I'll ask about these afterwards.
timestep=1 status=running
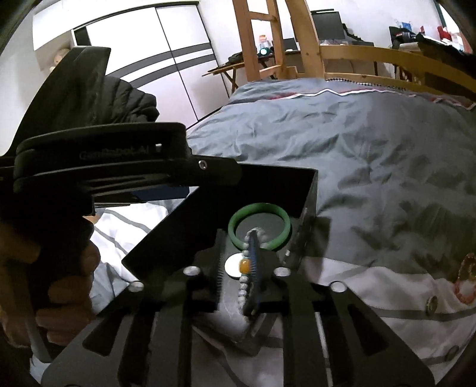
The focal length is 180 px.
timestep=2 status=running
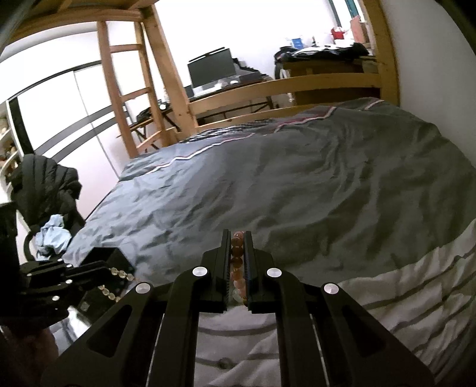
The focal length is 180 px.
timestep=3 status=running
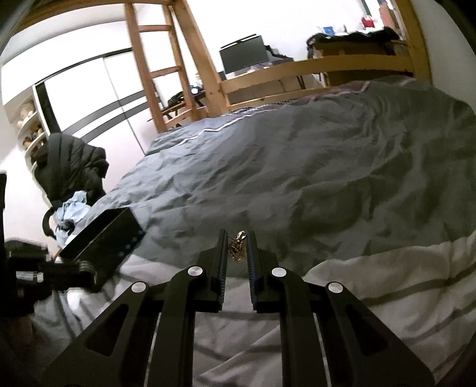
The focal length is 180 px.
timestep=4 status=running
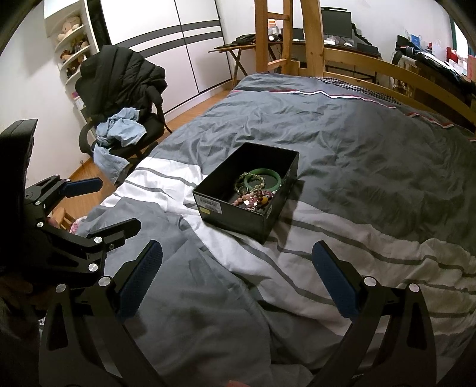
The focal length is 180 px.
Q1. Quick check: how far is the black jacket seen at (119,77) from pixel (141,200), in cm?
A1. 114.8

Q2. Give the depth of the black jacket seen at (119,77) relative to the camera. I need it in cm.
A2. 90.4

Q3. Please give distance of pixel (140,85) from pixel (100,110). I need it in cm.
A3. 34.3

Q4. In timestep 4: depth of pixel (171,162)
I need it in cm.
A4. 45.1

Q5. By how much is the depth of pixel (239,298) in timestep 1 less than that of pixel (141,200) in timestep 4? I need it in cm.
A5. 24.6

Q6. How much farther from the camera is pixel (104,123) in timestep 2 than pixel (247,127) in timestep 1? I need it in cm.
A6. 150.6

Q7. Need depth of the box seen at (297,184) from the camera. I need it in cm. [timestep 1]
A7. 19.9

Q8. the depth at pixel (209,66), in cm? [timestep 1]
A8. 216.5

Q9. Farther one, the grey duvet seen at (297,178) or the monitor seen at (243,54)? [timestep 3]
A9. monitor

